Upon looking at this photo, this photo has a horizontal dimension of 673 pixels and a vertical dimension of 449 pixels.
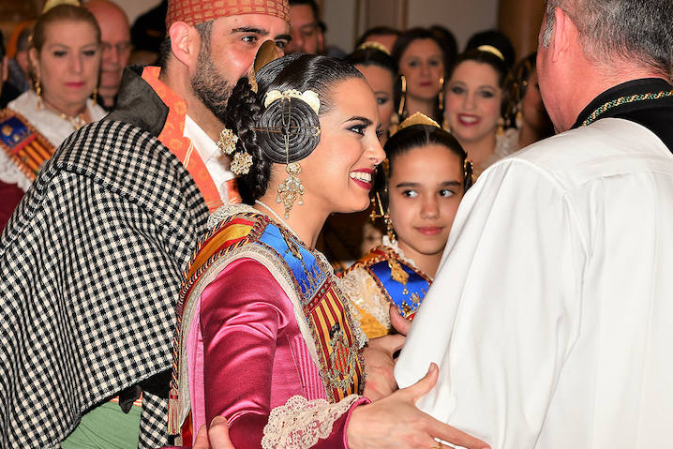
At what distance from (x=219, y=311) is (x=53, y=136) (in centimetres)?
259

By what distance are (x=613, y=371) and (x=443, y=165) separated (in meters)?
1.83

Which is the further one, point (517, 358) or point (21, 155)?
point (21, 155)

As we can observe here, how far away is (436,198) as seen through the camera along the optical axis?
3.40 meters

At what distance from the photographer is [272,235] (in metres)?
2.04

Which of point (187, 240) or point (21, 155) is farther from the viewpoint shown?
point (21, 155)

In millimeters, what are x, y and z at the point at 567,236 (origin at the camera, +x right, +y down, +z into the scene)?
(376, 20, 1602)

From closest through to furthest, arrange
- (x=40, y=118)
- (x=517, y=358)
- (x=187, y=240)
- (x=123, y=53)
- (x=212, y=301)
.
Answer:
(x=517, y=358) → (x=212, y=301) → (x=187, y=240) → (x=40, y=118) → (x=123, y=53)

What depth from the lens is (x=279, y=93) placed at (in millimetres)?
2104

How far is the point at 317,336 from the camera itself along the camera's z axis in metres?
2.03

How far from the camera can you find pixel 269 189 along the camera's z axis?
218 cm

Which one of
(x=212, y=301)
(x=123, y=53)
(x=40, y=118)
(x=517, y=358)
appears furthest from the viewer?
(x=123, y=53)

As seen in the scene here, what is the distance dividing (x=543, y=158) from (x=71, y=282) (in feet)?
3.93

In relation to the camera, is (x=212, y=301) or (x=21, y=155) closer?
(x=212, y=301)

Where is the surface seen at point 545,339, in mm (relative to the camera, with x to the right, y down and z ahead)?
(332, 184, 1571)

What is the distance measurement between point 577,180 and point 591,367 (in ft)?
1.02

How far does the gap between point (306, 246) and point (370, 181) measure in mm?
205

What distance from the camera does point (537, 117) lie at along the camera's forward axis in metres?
4.45

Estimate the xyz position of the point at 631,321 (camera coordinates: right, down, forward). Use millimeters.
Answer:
(482, 158, 1616)

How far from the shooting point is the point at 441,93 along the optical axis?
4877 mm

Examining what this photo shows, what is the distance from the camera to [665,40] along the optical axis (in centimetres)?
184

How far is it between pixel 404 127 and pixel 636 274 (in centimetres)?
202

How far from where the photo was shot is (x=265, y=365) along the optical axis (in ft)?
5.73
